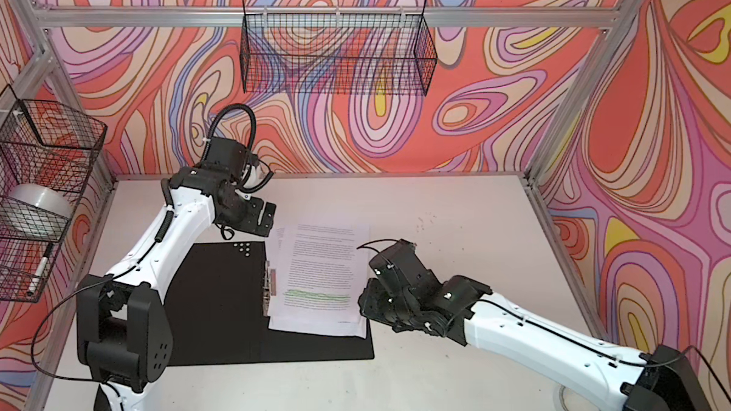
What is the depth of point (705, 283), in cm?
73.9
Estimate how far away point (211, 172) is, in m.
0.66
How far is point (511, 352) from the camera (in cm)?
53.4
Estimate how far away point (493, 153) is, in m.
1.25
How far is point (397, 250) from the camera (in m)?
0.65
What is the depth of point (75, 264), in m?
1.10
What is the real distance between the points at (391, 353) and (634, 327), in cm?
49.9
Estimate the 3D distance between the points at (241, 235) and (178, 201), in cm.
49.6
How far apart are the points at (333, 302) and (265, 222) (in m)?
0.27
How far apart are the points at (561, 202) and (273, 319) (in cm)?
81.8
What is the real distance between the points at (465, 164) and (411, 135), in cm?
20.5
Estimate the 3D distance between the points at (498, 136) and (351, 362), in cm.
73.0
